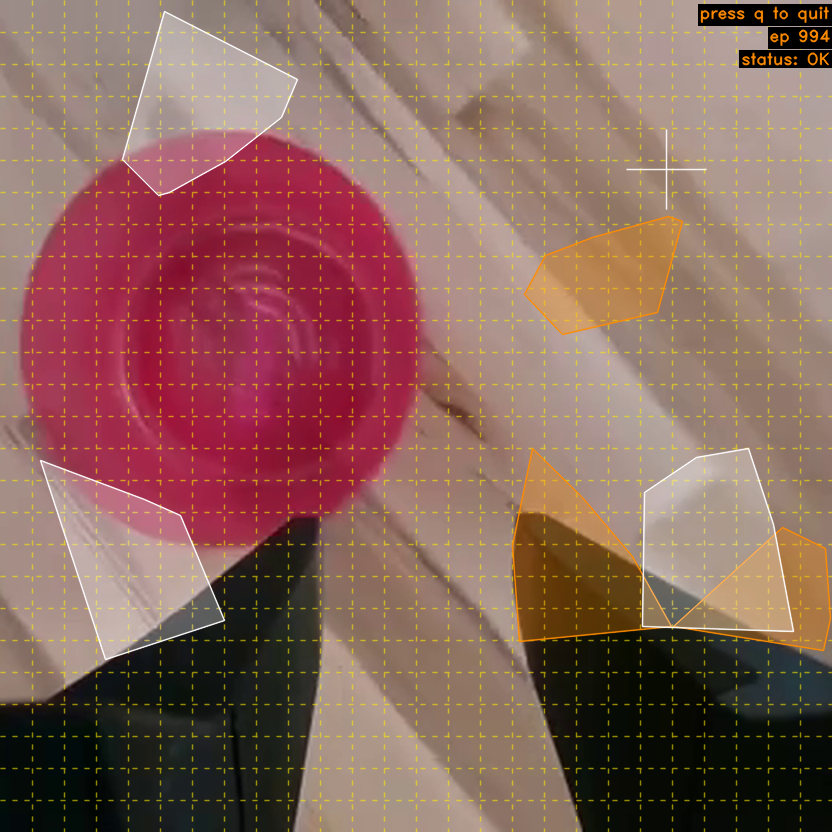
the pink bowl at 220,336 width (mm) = 139
